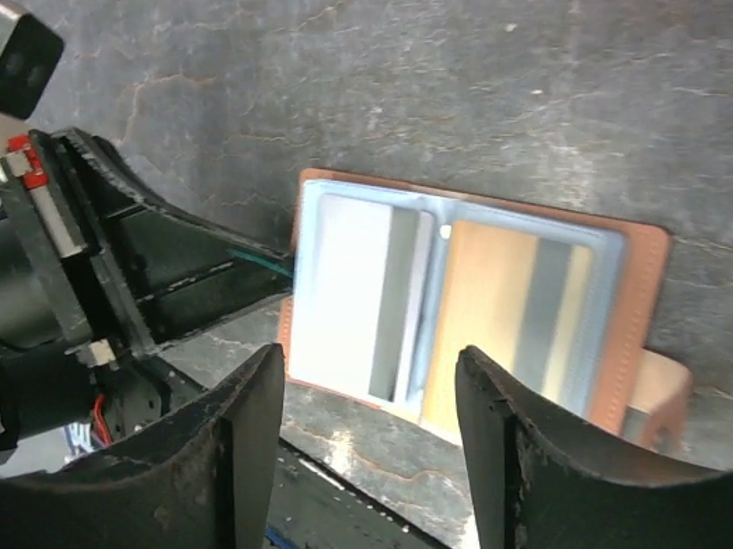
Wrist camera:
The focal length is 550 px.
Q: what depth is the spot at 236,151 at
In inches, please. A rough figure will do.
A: 12
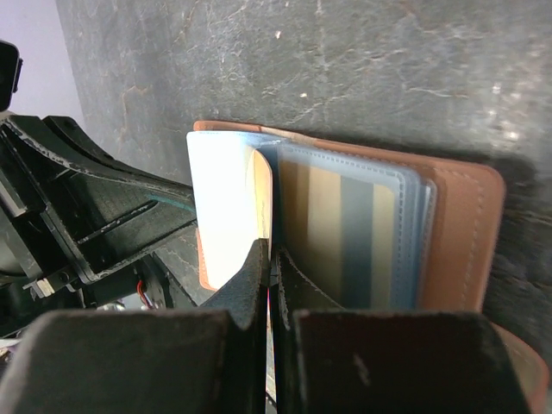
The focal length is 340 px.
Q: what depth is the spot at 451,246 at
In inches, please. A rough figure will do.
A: 4
